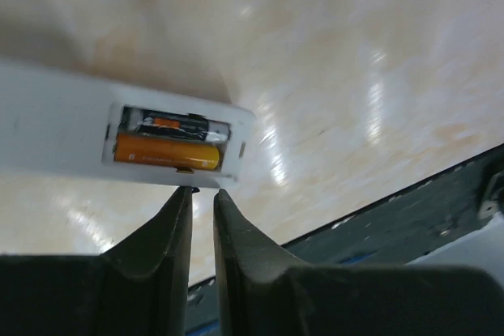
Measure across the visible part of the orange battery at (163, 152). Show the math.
Real span: about 4.4 cm
Edges: (116, 146), (219, 160)
Span in pixels = sqrt((219 - 116)^2 + (160 - 146)^2) = 104 px
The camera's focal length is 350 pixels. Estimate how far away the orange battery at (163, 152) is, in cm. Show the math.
Depth = focal length * real span / span in pixels = 350 * 4.4 / 104 = 14.8 cm
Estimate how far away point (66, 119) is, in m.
0.121
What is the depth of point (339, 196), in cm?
23.8
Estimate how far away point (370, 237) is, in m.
0.283
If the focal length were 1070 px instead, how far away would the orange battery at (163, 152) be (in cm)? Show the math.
Depth = focal length * real span / span in pixels = 1070 * 4.4 / 104 = 45.3 cm
